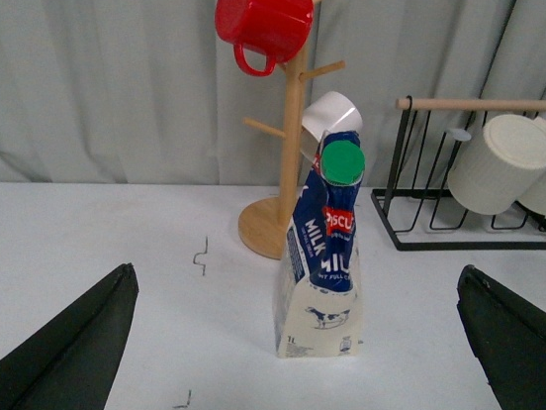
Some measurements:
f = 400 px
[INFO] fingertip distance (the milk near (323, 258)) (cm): 16.3
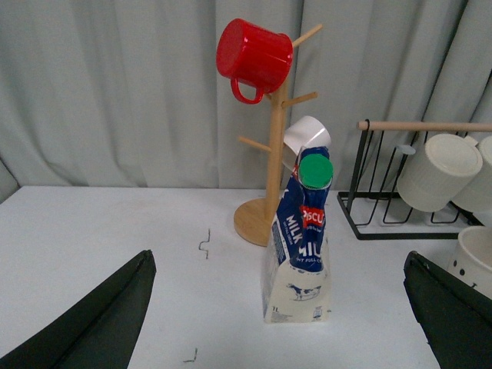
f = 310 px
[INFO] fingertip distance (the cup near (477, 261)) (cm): 34.8
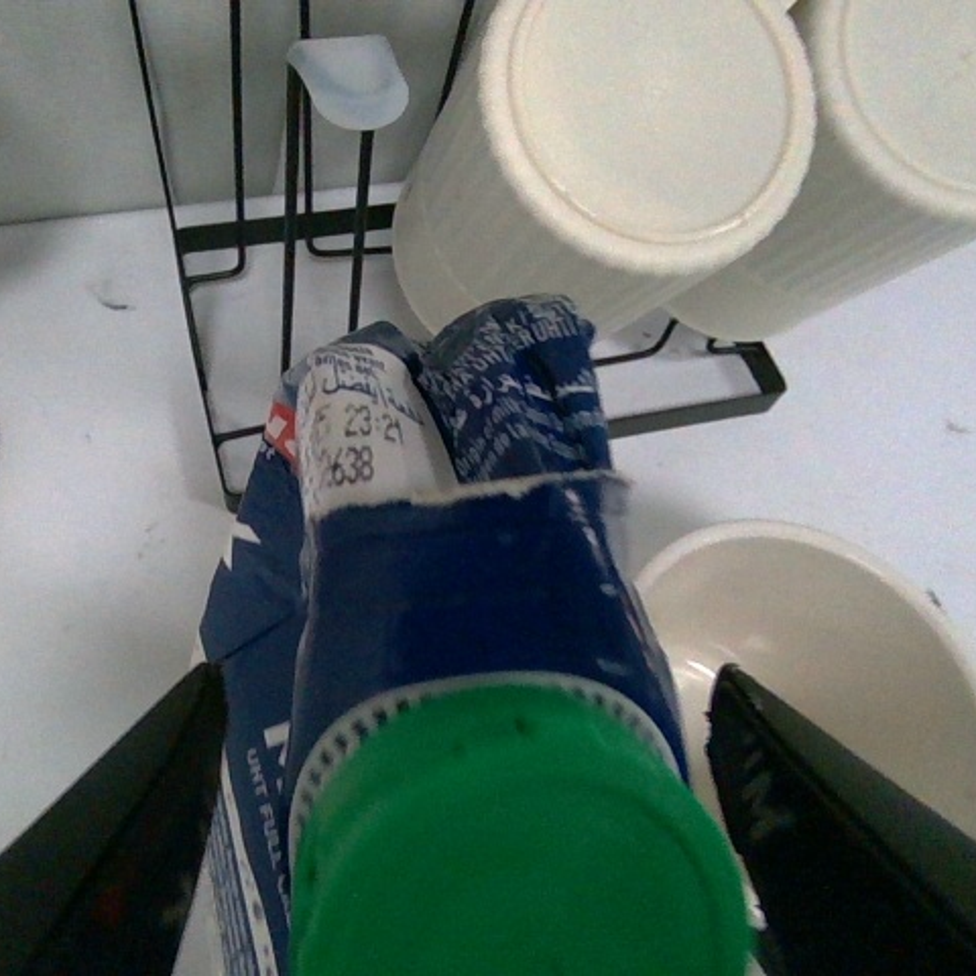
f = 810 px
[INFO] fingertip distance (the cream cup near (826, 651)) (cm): 17.4
